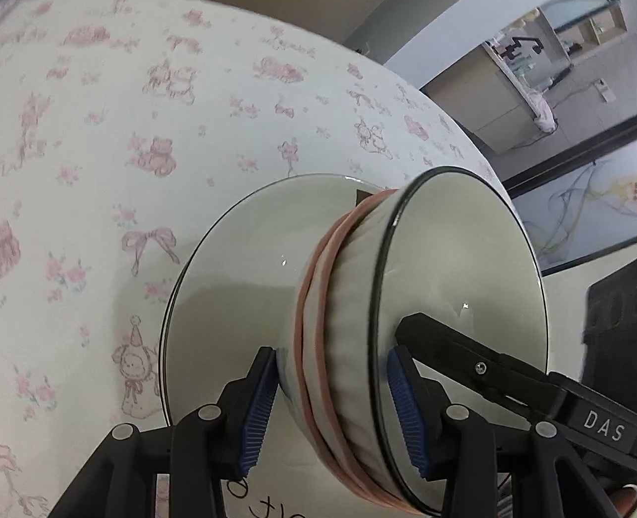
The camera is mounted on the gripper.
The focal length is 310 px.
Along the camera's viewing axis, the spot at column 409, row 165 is 32.0 cm out.
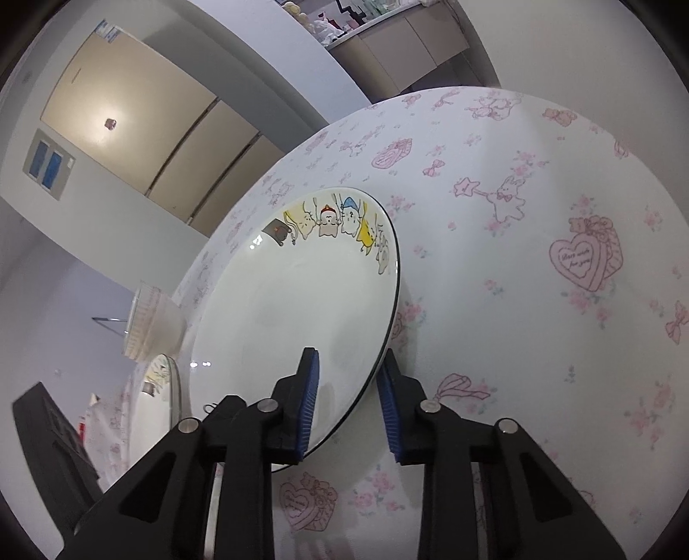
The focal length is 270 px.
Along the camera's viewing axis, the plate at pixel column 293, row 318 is 18.6 cm out.
